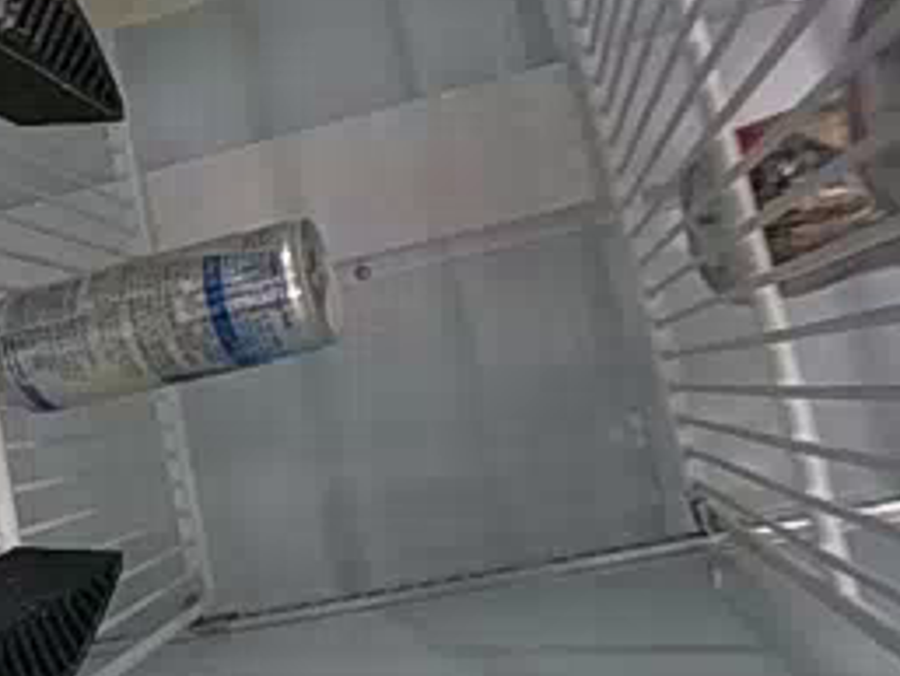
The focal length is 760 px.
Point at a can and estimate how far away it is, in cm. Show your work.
Location: (222, 306)
Edge pixels: (146, 256), (177, 378)
Size in the image = √((177 − 146)² + (378 − 256)²) = 126 px
Real size ≈ 4.9 cm
Distance from the camera = focal length × real size ÷ size in the image = 760 × 4.9 ÷ 126 = 29.6 cm
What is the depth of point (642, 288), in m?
0.403
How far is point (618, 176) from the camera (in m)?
0.411
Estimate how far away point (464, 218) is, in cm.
43.9
